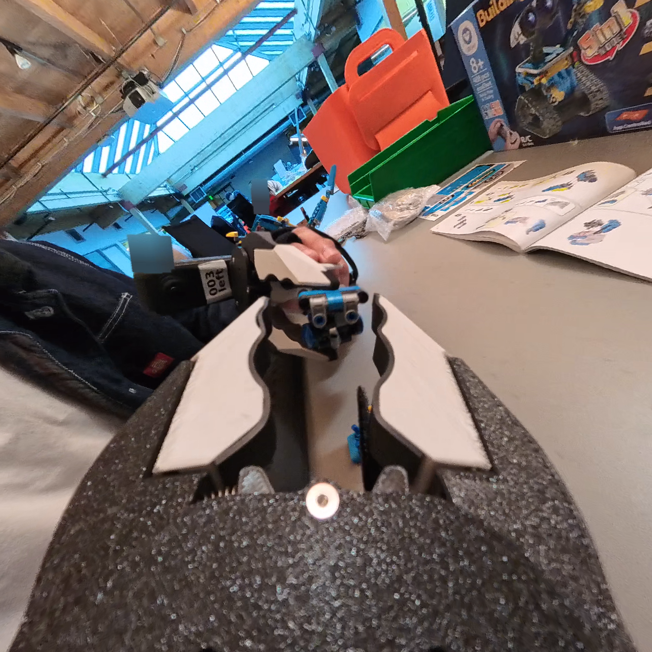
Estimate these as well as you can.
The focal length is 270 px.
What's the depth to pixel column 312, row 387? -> 31.0 cm
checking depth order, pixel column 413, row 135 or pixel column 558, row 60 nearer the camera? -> pixel column 558, row 60
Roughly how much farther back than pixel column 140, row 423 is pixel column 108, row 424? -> 25.1 cm
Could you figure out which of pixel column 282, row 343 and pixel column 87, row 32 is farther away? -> pixel column 87, row 32
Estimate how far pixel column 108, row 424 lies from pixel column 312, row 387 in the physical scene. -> 24.5 cm
